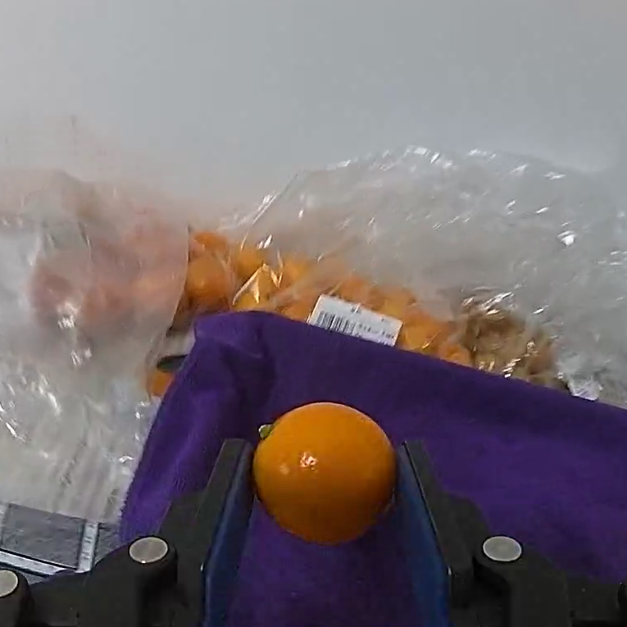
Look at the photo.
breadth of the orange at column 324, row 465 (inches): 1.3
